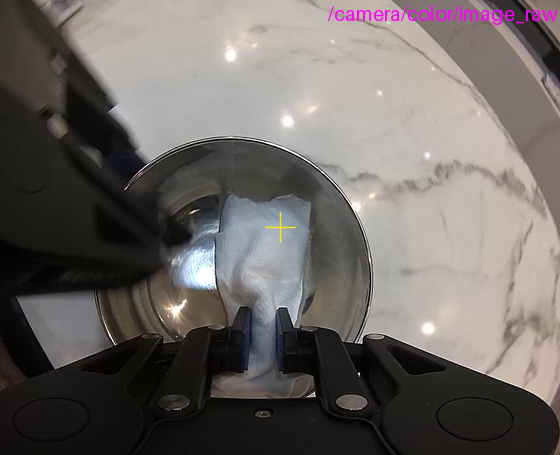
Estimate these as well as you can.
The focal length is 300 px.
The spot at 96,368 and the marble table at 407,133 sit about 295 millimeters from each other.
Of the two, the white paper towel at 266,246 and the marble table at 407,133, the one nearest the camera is the white paper towel.
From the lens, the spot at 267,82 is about 238 millimeters away.
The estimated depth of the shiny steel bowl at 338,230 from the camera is 144 millimeters.
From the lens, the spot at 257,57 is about 244 millimeters away.
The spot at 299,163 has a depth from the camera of 140 millimeters.
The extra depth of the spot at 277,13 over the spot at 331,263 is 127 millimeters.
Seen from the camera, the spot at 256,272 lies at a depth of 140 millimeters.
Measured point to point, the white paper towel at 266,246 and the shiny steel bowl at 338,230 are 36 millimeters apart.
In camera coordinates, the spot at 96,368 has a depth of 64 millimeters.
